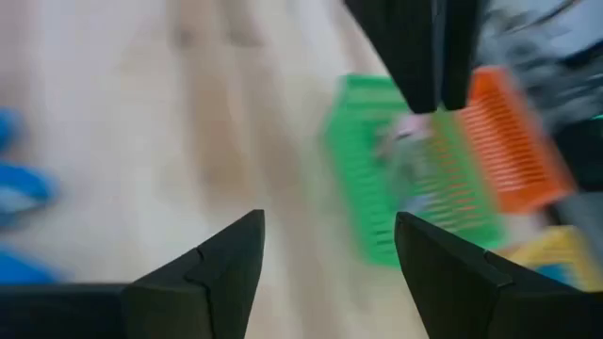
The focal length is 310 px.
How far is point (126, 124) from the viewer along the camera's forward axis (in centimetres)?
20.6

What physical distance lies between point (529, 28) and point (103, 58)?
12.438ft

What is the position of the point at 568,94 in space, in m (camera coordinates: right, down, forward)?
(2.200, -0.634, 2.512)

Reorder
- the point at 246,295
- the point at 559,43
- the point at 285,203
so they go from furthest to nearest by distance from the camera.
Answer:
1. the point at 559,43
2. the point at 285,203
3. the point at 246,295

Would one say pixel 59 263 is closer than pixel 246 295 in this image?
No

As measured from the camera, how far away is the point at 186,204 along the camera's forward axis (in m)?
0.203

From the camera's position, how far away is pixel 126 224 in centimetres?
18.4

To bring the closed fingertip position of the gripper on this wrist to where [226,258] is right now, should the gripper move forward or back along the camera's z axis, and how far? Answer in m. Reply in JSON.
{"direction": "back", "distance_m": 0.039}

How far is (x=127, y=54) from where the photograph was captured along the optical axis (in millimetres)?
224

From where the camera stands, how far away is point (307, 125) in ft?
0.893

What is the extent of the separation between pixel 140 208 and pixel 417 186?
225mm

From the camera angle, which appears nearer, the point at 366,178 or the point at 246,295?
the point at 246,295

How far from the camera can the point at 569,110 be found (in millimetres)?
2470

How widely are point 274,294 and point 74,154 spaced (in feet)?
0.504

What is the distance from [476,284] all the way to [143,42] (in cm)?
26.1

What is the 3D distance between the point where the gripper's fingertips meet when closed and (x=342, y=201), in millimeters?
151

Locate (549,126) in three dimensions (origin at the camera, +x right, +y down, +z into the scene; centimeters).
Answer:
(199.8, -36.1, 245.4)

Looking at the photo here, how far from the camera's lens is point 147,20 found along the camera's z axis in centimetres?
24.2

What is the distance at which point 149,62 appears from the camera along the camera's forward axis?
0.229 meters

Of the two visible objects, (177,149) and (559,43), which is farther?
(559,43)

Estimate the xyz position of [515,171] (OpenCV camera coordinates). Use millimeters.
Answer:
(245, 1, 349)

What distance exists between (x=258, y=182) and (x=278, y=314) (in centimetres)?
9.3

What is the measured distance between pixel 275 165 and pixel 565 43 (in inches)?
138.91

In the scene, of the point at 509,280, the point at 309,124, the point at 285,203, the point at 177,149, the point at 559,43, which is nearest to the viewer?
the point at 509,280

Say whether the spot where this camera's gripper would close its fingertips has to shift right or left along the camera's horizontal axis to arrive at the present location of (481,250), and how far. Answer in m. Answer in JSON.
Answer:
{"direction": "right", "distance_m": 0.034}

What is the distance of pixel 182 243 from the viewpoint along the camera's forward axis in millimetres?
194

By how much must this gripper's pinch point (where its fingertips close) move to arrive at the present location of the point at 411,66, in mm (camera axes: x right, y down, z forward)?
(37, -64, 24)
